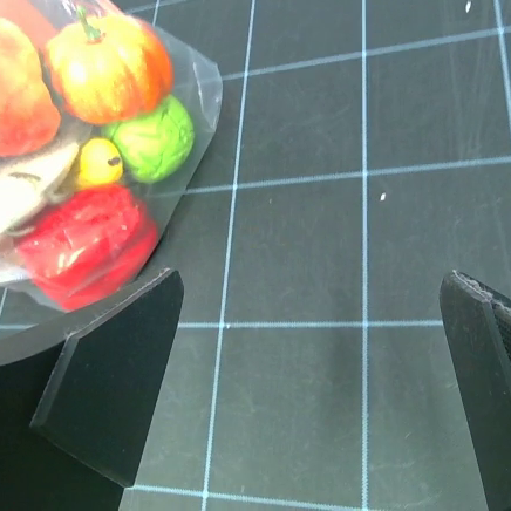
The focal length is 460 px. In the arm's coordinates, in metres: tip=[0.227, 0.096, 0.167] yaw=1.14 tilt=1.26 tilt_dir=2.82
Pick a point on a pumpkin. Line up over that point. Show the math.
Pumpkin: pixel (108, 62)
Going straight down, the gripper lands at: (389, 343)
Offset right in the picture ≈ -0.149 m
Offset up in the picture ≈ 0.161 m
Picture right, in the arm's axes = (cos(yaw), sin(yaw)) = (cos(1.14), sin(1.14)) = (0.418, 0.909)
Picture up, in the arm's axes = (-sin(yaw), cos(yaw)) = (-0.909, 0.418)
Move = offset right × picture right + offset up × picture up = -0.149 × (0.418, 0.909) + 0.161 × (-0.909, 0.418) = (-0.209, -0.068) m
New position = tip + move = (0.227, 0.096) + (-0.209, -0.068) = (0.018, 0.028) m
Distance to move = √((-0.209)² + (-0.068)²) = 0.220 m
Lined up before moving (within 0.02 m)? 0.220 ≥ 0.02, so no
